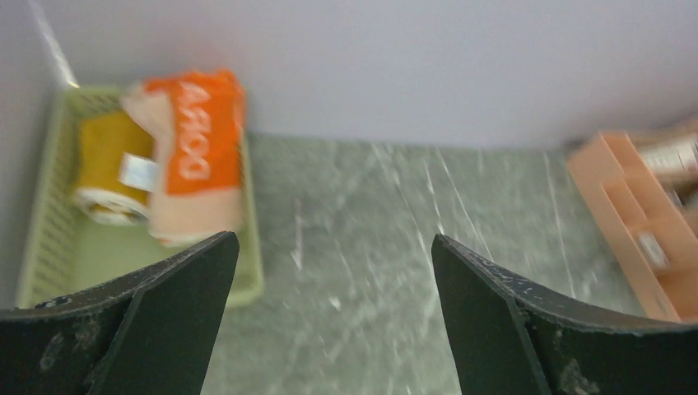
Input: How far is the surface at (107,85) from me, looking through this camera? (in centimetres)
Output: approx. 46.6 cm
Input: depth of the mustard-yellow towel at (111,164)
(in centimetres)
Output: approx. 40.4 cm
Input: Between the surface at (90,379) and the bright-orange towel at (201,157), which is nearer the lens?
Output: the surface at (90,379)
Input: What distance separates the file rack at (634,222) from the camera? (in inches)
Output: approx. 23.3 in
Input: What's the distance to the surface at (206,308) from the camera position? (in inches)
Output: approx. 4.7 in
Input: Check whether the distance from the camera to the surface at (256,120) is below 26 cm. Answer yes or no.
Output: no
